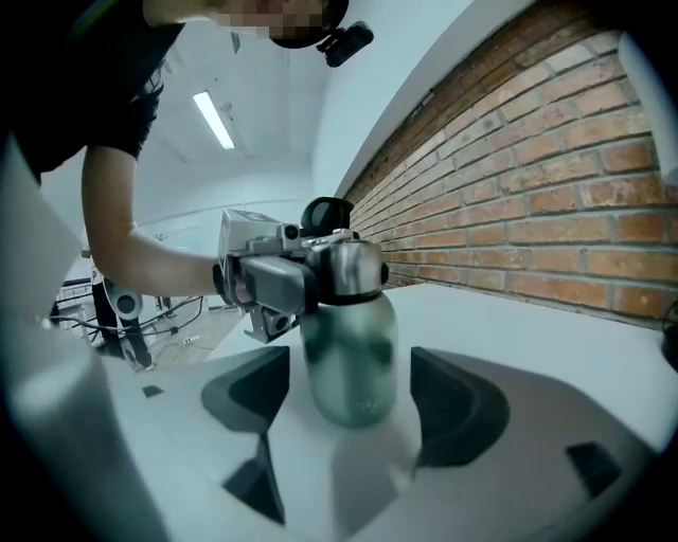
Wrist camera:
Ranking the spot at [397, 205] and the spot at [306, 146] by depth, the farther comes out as the spot at [306, 146].
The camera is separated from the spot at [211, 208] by 2.5 meters.
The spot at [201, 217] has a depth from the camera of 2.5 meters.
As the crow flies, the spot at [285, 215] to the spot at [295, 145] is 1.4 meters.
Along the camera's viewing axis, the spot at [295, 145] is 2.6 meters out.
